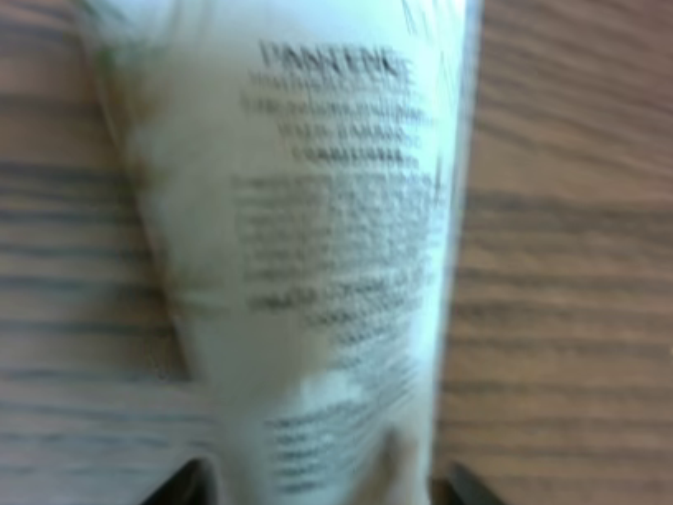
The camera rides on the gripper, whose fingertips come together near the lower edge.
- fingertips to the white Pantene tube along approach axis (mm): 18
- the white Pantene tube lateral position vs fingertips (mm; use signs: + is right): -5
